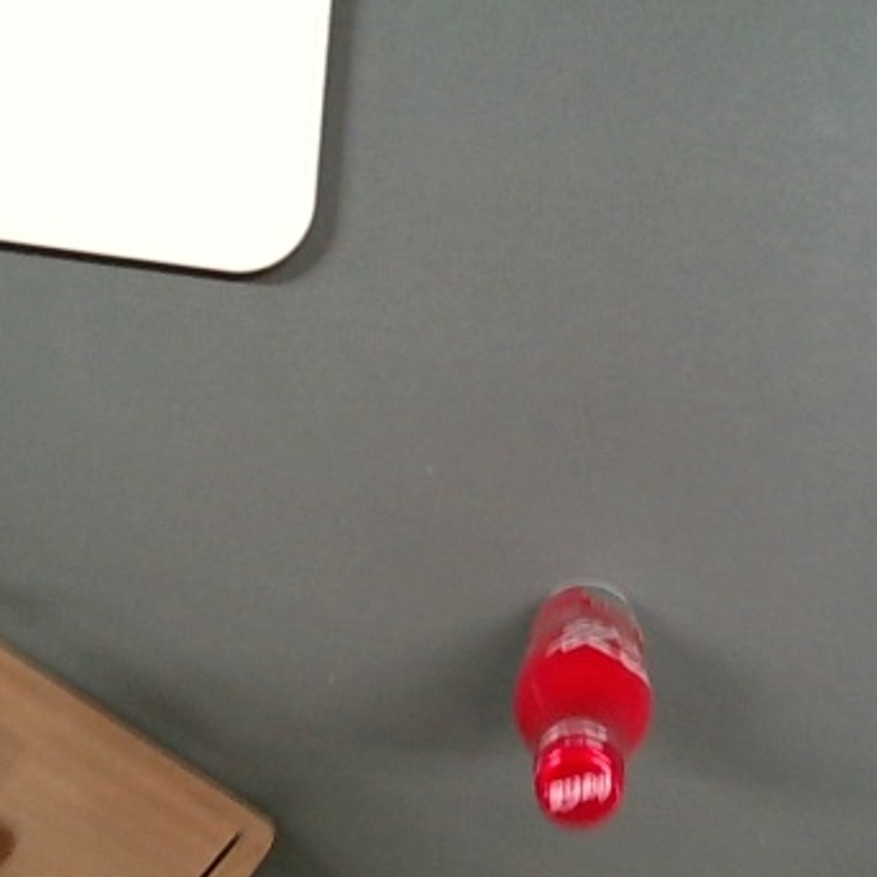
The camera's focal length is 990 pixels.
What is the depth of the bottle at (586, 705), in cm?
33.7
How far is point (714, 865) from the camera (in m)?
0.488
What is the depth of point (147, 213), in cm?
42.6
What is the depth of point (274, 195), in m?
0.425
